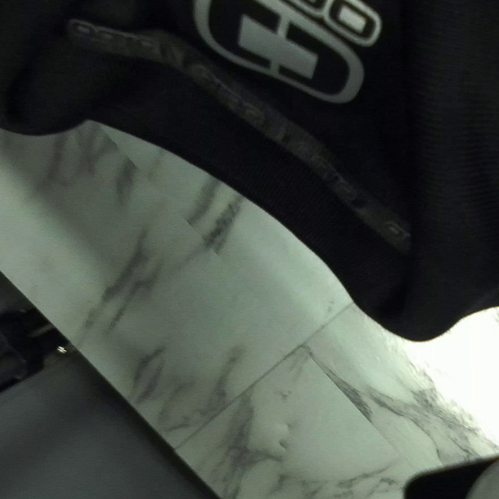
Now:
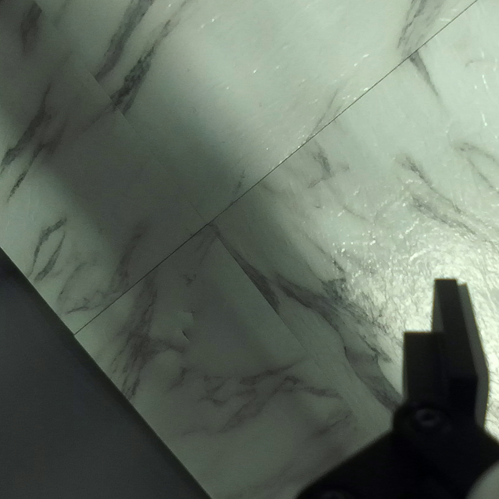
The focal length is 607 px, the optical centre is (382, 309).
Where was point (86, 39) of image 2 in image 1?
[179, 188]
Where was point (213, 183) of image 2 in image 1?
[304, 309]
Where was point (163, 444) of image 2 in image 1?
out of view
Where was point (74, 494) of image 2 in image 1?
out of view
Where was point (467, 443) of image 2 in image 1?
on the gripper
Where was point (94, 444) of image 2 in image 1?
out of view
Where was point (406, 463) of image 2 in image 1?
on the gripper
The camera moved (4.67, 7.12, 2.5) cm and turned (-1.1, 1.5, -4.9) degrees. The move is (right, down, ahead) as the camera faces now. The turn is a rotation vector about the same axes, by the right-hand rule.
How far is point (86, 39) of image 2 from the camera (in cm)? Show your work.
In image 1: (179, 188)
Lens distortion: small
Without the rotation = (179, 188) rotated by (1.1, -1.5, 4.9) degrees = (172, 157)
Disparity in y = 157 - 39 = 118 px
Pixels from centre = 157 - 309 = -152 px
Depth = (focal length · move down - pixels from centre · move ahead) / disparity = (607 · 7.12 - (-152) · 2.5) / 118 = (4321.84 - (-380)) / 118 = 4701.84 / 118 = 39.8 cm
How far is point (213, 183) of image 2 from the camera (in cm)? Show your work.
In image 1: (304, 309)
Lens distortion: small
Without the rotation = (304, 309) rotated by (1.1, -1.5, 4.9) degrees = (289, 290)
Disparity in y = 290 - 183 = 107 px
Pixels from centre = 290 - 309 = -19 px
Depth = (focal length · move down - pixels from centre · move ahead) / disparity = (607 · 7.12 - (-19) · 2.5) / 107 = (4321.84 - (-47.5)) / 107 = 4369.34 / 107 = 40.8 cm
